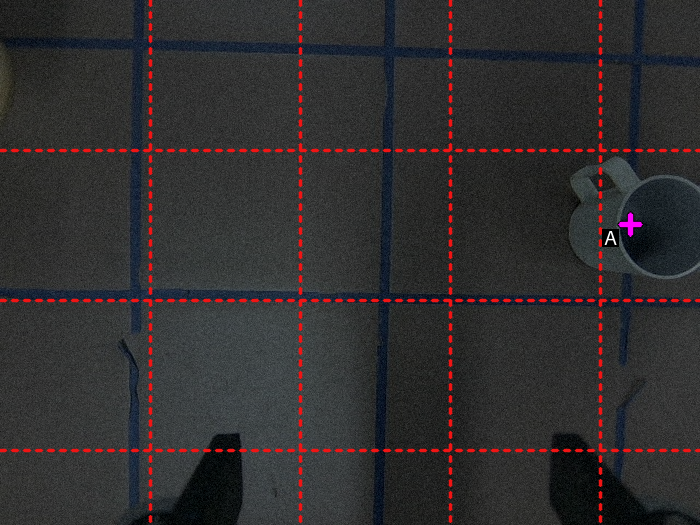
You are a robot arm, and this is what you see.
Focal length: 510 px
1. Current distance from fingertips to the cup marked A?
44.0 cm
